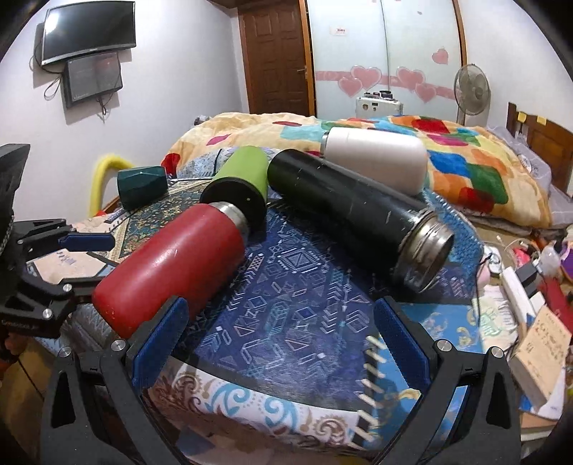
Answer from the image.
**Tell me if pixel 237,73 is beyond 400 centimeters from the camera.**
No.

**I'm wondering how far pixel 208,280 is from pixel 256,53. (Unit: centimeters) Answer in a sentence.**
As the crow flies, pixel 256,53 to pixel 208,280 is 297.5 centimeters.

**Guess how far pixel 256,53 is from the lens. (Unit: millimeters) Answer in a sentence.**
Looking through the camera, pixel 256,53 is about 2017 millimeters away.

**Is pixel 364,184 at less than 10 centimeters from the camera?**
No.

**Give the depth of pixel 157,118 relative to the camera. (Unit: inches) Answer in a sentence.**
The range from the camera to pixel 157,118 is 51.3 inches.

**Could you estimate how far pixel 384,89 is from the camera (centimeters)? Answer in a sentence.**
Seen from the camera, pixel 384,89 lies at a depth of 149.0 centimeters.

